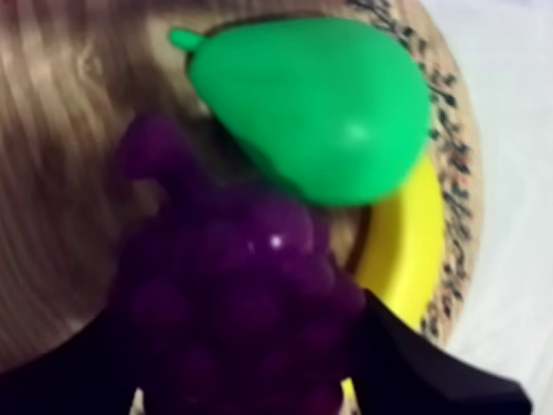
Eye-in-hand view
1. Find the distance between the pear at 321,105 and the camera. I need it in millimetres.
118
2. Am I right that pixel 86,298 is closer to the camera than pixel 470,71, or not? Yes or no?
yes
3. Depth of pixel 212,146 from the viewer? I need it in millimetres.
152
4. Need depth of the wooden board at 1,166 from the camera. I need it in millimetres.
130
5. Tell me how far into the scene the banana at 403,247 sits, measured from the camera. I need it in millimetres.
151
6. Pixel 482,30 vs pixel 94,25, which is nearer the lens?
pixel 94,25
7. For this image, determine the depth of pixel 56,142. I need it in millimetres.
136
